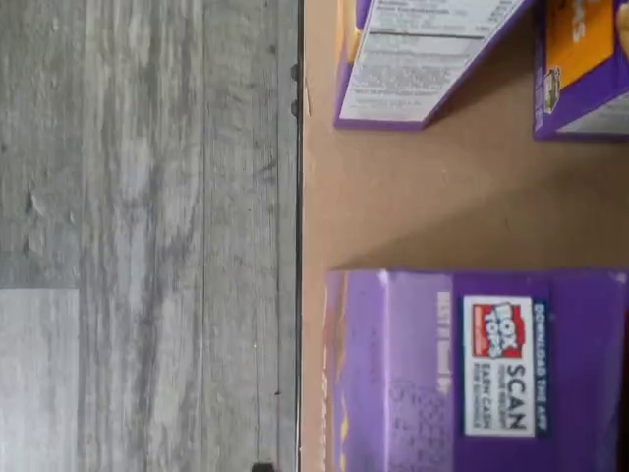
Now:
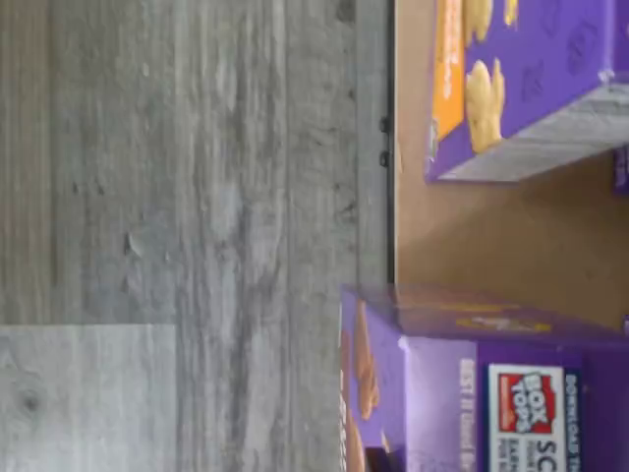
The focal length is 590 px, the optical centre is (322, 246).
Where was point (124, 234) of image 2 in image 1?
[26, 193]
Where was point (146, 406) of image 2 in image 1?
[47, 376]
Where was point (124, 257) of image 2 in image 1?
[26, 217]
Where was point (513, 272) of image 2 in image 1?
[426, 222]
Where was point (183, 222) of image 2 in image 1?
[90, 180]
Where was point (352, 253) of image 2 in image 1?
[271, 214]
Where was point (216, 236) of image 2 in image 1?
[126, 195]
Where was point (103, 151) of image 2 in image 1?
[8, 106]
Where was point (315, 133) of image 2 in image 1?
[233, 89]
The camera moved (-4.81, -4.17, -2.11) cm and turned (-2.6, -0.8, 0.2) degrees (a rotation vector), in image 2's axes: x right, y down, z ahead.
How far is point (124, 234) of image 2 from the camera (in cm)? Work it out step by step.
Match in image 1: (26, 193)
Lens distortion: small
Without the rotation = (26, 193) rotated by (2.6, 0.8, -0.2) degrees = (35, 167)
Shift in x = 35 - 124 = -89 px
Pixels from centre = 35 - 322 = -287 px
Depth = (focal length * move right - pixels from centre * move ahead) / shift = (590 * (-4.81) - (-287) * (-2.11)) / (-89) = (-2837.9 - 605.57) / (-89) = -3443.47 / (-89) = 38.7 cm
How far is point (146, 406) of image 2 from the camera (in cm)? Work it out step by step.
Match in image 1: (47, 376)
Lens distortion: small
Without the rotation = (47, 376) rotated by (2.6, 0.8, -0.2) degrees = (60, 348)
Shift in x = 60 - 146 = -86 px
Pixels from centre = 60 - 322 = -262 px
Depth = (focal length * move right - pixels from centre * move ahead) / shift = (590 * (-4.81) - (-262) * (-2.11)) / (-86) = (-2837.9 - 552.82) / (-86) = -3390.72 / (-86) = 39.4 cm
